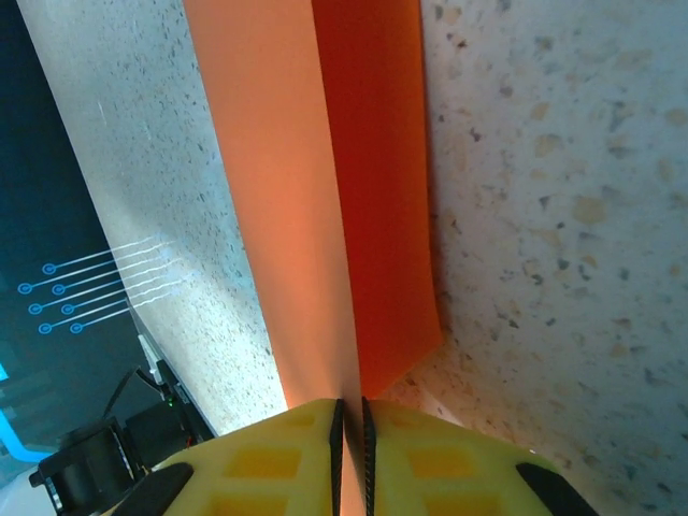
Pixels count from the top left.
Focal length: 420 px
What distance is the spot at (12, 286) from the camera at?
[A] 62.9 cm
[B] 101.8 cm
A
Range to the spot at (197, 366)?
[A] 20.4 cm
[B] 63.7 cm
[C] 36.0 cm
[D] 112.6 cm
C
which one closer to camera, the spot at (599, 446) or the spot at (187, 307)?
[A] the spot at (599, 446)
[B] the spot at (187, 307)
A
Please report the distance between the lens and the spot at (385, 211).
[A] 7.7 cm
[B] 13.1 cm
A
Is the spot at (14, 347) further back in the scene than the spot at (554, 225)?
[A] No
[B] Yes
B
